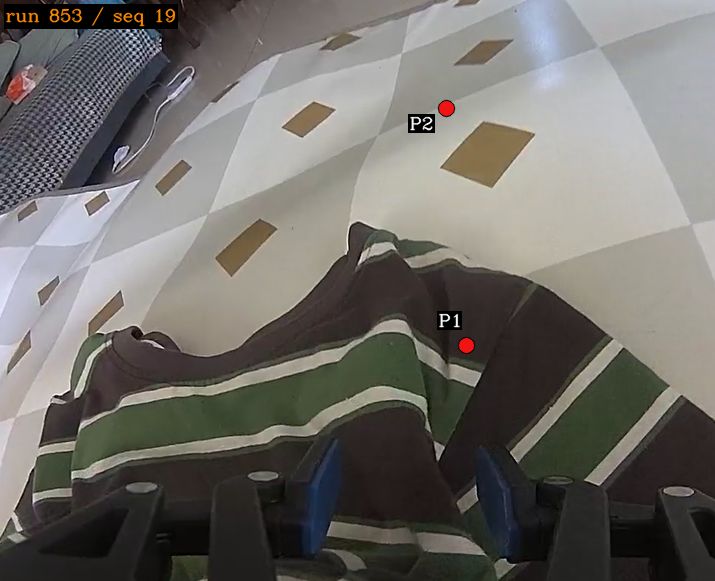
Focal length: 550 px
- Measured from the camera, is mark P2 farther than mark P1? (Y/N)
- Y
